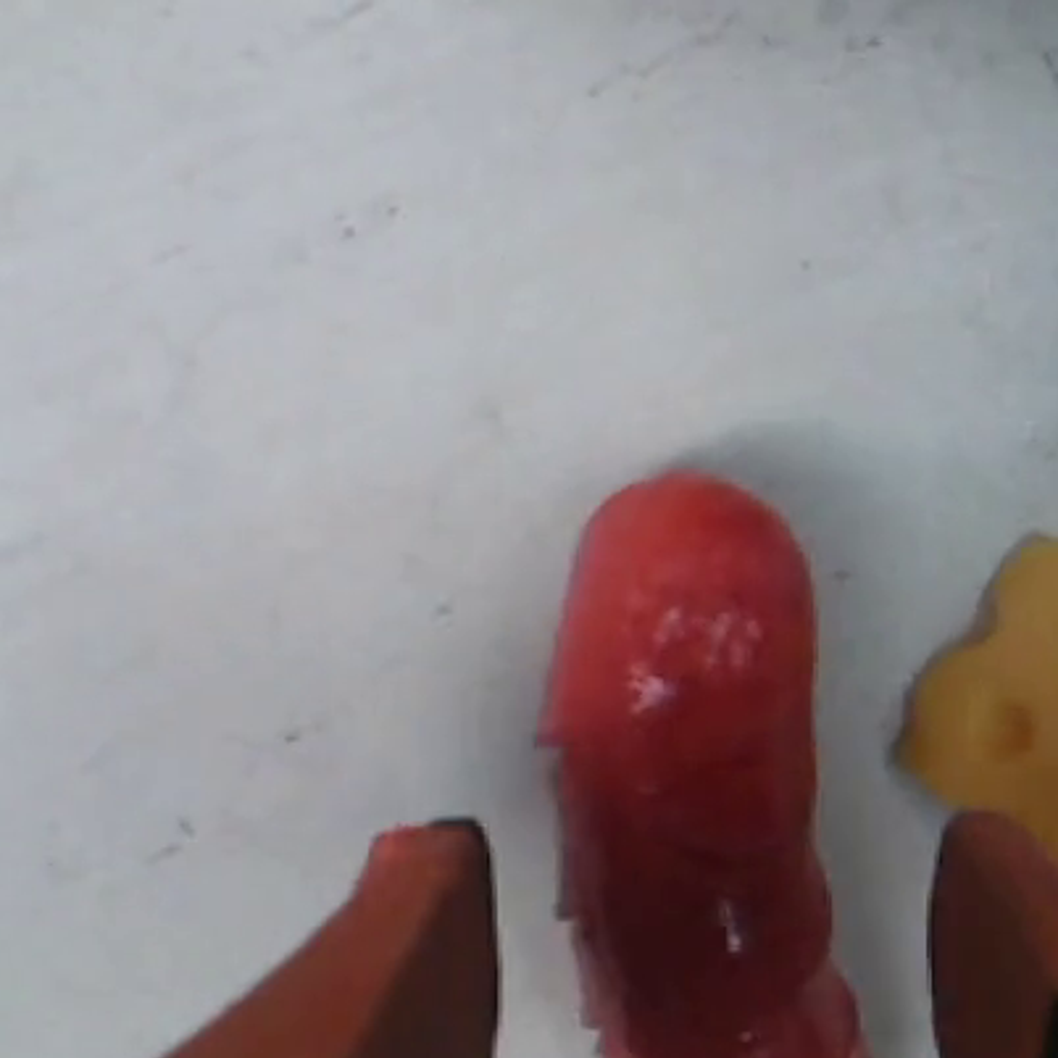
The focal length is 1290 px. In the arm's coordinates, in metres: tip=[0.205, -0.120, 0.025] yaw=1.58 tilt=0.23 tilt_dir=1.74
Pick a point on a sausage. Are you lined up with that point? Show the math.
Sausage: pixel (693, 793)
Spot straight below the gripper: (702, 875)
Error right in the image ≈ -0.001 m
Error up in the image ≈ 0.009 m
Image right, in the arm's axes = (cos(yaw), sin(yaw)) = (cos(1.58), sin(1.58)) = (-0.009, 1.000)
Image up, in the arm's axes = (-sin(yaw), cos(yaw)) = (-1.000, -0.009)
Move = error right × image right + error up × image up = -0.001 × (-0.009, 1.000) + 0.009 × (-1.000, -0.009) = (-0.009, -0.001) m
Goal = tip + move = (0.205, -0.120) + (-0.009, -0.001) = (0.196, -0.121) m
Length of the move = √((-0.009)² + (-0.001)²) = 0.009 m
Lined up (within 0.02 m)? 0.009 < 0.02, so yes
